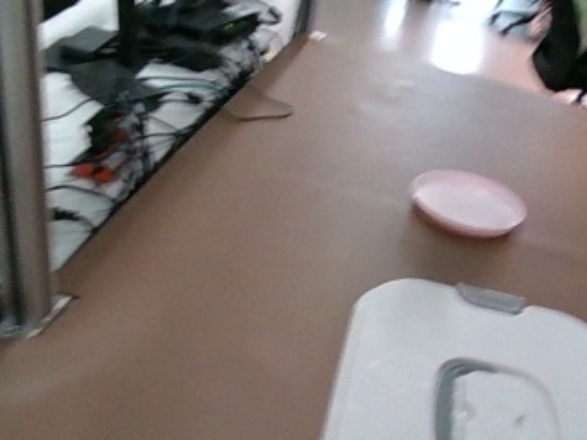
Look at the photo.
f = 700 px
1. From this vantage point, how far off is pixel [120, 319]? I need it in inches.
I'd say 30.0in.
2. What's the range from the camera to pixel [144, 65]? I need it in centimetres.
132.2cm from the camera.
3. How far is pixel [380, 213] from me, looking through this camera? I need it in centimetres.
Roughly 104.5cm.
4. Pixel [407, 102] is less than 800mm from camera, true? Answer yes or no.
No
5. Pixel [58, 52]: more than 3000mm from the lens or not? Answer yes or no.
No
